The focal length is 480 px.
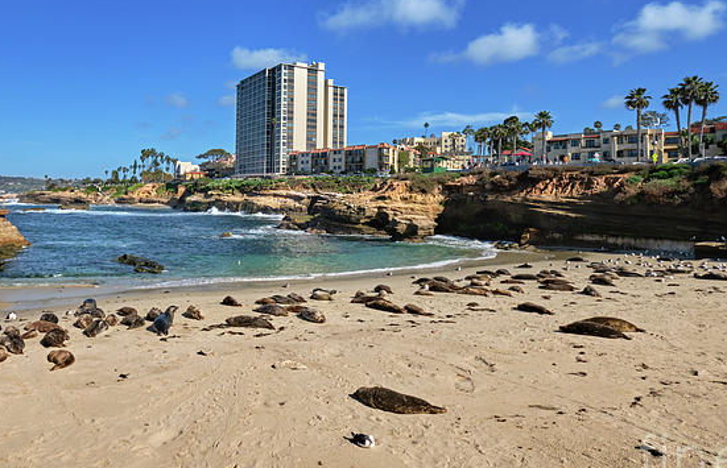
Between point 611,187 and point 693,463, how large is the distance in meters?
38.3

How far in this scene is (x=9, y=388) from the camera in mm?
7275

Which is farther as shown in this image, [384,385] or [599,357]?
[599,357]

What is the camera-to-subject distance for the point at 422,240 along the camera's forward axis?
47.2 m

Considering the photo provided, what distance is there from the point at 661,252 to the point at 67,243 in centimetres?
4361

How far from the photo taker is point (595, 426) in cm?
685

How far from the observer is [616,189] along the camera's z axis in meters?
39.9

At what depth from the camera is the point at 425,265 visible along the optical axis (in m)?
29.1

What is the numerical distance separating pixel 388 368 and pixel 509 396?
2.15 meters

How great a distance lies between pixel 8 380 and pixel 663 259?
32469 millimetres

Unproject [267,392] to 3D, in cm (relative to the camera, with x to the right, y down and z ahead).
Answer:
(-159, 248, 771)

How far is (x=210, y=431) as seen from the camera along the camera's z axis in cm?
624

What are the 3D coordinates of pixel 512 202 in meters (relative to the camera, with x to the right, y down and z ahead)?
(12.89, -3.06, 45.82)

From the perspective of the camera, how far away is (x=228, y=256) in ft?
101

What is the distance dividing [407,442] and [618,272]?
2083 cm

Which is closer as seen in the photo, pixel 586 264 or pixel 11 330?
pixel 11 330

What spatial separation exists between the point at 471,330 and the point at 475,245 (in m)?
31.0

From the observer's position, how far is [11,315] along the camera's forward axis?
39.1ft

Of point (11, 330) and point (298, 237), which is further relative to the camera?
point (298, 237)

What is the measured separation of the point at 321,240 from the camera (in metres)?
46.0

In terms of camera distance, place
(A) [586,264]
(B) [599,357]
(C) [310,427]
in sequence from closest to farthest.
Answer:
(C) [310,427] → (B) [599,357] → (A) [586,264]

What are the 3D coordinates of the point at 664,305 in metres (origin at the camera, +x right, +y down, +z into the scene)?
(8.49, 1.95, 15.82)

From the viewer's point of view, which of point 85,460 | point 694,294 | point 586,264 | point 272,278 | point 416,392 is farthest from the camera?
point 586,264
